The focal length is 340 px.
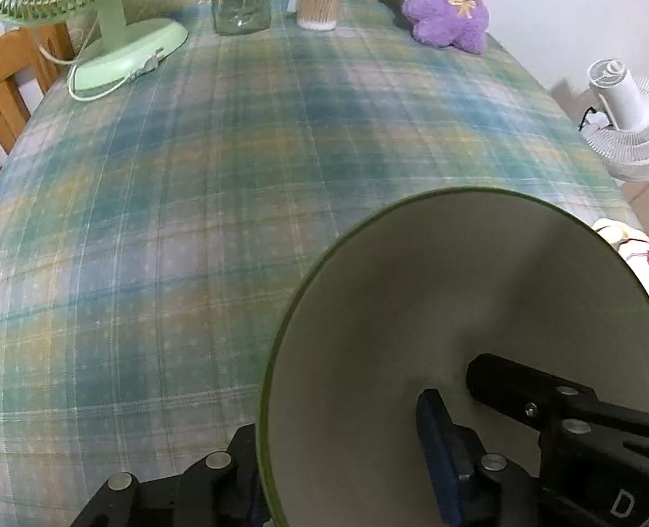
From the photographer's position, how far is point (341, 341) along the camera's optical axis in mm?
94

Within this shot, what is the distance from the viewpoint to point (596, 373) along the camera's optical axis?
0.092 meters

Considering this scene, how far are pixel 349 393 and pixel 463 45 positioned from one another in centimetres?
50.2

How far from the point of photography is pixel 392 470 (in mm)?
98

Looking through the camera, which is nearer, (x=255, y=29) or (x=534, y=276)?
(x=534, y=276)

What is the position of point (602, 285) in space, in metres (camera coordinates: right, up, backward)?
(0.093, -0.004, -0.088)

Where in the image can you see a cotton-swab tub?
(320, 3)

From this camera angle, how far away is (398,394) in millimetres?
109

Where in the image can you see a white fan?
[633, 128]

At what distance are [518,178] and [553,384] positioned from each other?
0.241m

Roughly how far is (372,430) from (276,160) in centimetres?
20.1

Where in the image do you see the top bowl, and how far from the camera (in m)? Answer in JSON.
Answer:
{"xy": [410, 363], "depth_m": 0.112}

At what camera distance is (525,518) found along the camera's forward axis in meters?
0.045

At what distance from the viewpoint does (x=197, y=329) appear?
178 millimetres

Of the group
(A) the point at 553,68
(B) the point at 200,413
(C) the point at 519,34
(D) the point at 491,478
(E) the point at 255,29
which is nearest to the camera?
(D) the point at 491,478

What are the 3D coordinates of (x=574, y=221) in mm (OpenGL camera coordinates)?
(78, 16, -87)

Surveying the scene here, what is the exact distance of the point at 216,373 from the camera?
16.8 centimetres

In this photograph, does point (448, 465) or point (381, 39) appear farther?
point (381, 39)

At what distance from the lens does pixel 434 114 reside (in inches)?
11.74

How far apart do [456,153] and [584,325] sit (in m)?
0.212
